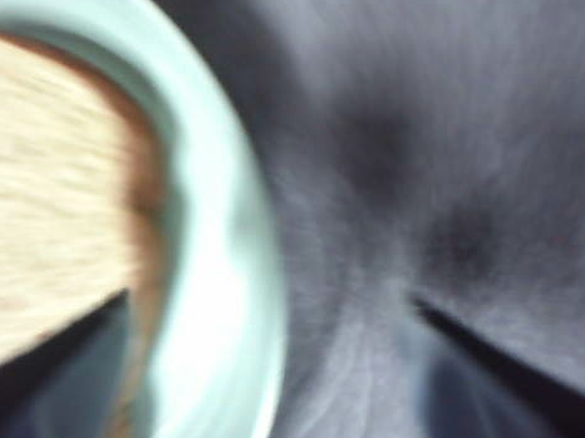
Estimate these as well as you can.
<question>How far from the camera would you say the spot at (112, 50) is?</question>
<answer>15.8 cm</answer>
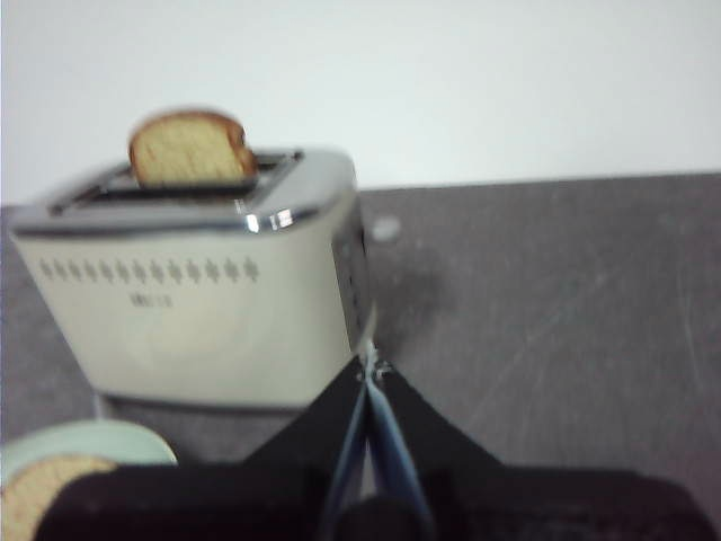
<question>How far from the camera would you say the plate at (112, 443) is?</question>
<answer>38.7 cm</answer>
